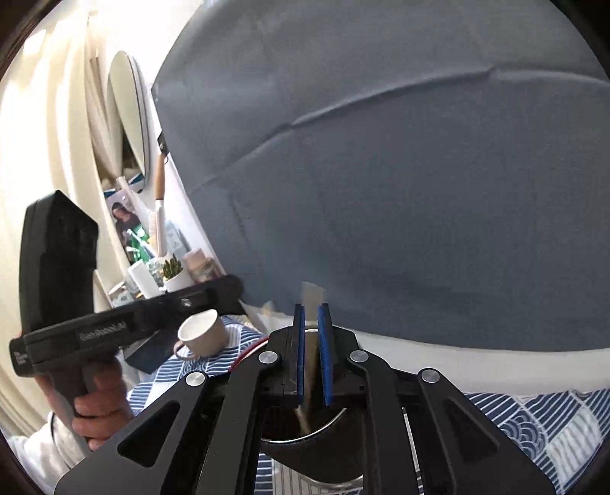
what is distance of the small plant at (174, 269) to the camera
The small plant at (174, 269) sits about 0.528 m away.
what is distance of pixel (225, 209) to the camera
Pixel (225, 209) sits about 0.409 m away.
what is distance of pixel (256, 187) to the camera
Pixel (256, 187) sits about 0.323 m away.
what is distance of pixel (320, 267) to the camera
Pixel (320, 267) sits about 0.329 m away.
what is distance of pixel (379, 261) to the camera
Pixel (379, 261) sits about 0.259 m away.
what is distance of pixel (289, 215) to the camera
Pixel (289, 215) sits about 0.311 m away.
